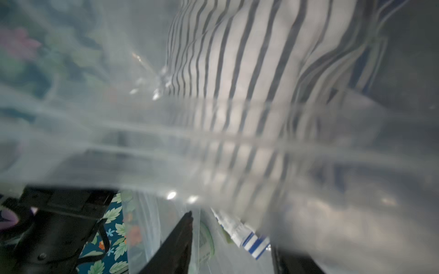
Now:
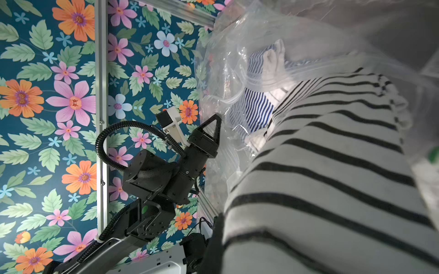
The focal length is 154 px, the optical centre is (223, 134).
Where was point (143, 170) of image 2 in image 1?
moved
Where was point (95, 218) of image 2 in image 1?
out of view
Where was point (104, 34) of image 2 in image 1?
out of view
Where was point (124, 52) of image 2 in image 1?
out of view
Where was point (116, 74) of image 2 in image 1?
out of view
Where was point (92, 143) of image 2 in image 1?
out of view
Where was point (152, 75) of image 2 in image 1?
[39, 43]
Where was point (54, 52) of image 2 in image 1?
out of view
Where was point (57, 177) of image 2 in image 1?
out of view
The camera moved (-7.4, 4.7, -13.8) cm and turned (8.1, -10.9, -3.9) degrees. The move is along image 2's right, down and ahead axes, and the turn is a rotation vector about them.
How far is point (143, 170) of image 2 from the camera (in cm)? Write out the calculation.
Same point in image 1: it moved, so can't triangulate
Depth by eye ≈ 25.2 cm
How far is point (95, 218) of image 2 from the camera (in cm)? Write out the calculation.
Same point in image 1: out of view, so can't triangulate
Depth by eye ≈ 62.4 cm
